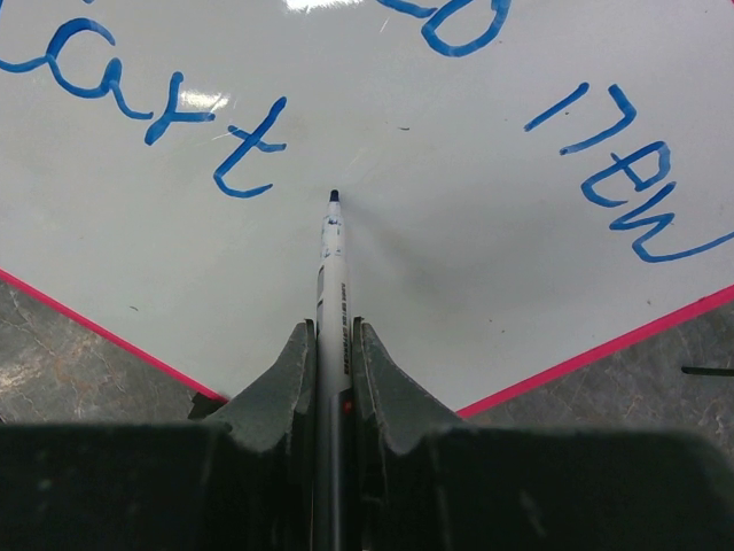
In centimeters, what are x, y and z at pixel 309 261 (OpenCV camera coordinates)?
(-2.4, -0.6, 20.1)

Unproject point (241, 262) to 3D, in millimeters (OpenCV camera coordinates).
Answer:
(-53, -6, 207)

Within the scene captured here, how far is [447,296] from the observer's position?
20.4 cm

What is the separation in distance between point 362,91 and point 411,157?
0.089 ft

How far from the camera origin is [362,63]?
148 mm

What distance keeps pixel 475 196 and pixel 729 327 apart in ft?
1.265

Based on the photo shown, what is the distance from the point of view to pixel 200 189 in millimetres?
185

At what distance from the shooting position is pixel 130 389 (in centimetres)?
28.8

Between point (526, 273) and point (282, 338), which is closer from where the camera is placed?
point (526, 273)

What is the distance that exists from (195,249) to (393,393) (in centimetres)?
14.1

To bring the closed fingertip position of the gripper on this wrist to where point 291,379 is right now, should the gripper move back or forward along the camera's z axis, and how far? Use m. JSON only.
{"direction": "back", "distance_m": 0.052}

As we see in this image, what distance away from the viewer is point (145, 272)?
0.219 meters

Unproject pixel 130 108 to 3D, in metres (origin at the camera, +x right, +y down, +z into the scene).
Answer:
(-0.082, -0.058, 0.167)

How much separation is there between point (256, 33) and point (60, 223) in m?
0.127

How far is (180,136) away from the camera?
0.562 ft

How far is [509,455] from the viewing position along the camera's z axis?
0.033 meters

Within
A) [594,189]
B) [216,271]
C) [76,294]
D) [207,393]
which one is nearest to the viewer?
[594,189]

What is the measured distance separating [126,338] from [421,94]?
19.5 centimetres

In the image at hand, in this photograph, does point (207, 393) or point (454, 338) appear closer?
point (454, 338)

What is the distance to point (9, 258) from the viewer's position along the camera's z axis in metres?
0.225

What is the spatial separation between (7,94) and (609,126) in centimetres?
20.2

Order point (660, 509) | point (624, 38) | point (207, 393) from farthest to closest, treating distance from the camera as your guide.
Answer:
point (207, 393) > point (624, 38) > point (660, 509)

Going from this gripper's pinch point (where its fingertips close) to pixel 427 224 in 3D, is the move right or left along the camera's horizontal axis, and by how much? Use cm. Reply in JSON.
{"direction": "right", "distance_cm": 3.1}

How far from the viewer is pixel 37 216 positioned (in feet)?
0.675

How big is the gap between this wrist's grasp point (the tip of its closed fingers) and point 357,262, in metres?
0.054

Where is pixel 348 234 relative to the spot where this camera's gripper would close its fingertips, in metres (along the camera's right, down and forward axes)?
(0.002, -0.033, 0.041)

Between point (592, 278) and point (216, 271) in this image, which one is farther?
point (216, 271)
